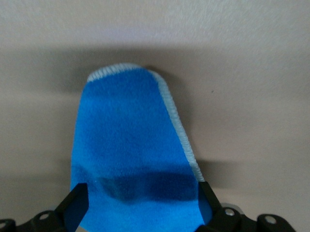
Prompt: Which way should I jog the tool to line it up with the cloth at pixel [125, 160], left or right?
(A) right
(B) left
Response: (B) left

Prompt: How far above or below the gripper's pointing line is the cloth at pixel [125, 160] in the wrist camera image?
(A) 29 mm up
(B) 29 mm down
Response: (A) 29 mm up

